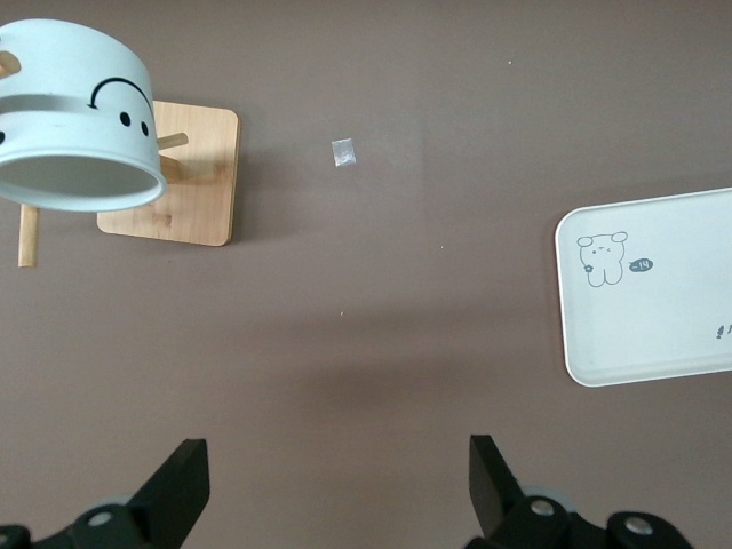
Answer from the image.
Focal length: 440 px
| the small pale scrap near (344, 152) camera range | 526mm |
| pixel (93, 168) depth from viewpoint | 297mm |
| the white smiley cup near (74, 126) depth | 242mm |
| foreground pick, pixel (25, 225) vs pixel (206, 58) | pixel (25, 225) |
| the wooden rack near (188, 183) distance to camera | 525mm |
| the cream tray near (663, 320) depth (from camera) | 538mm |
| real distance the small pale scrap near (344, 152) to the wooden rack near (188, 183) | 190mm |
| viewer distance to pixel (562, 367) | 549mm |
